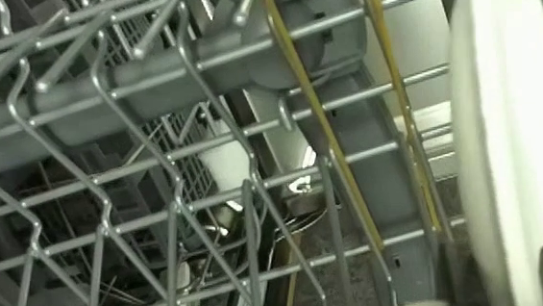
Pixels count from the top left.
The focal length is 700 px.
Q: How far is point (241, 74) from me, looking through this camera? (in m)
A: 0.292 metres
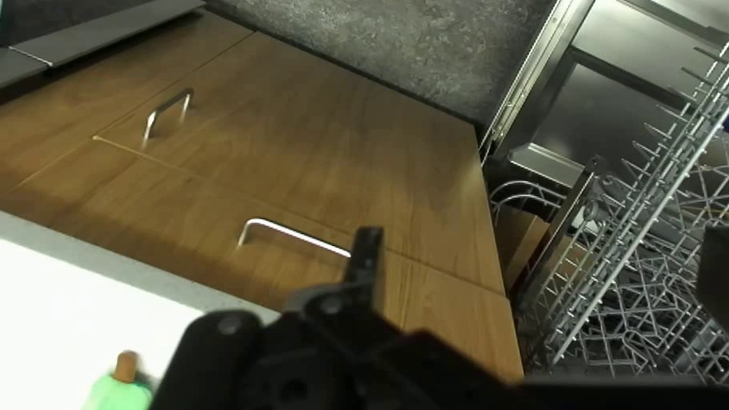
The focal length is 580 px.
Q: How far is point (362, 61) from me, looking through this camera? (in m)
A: 1.272 metres
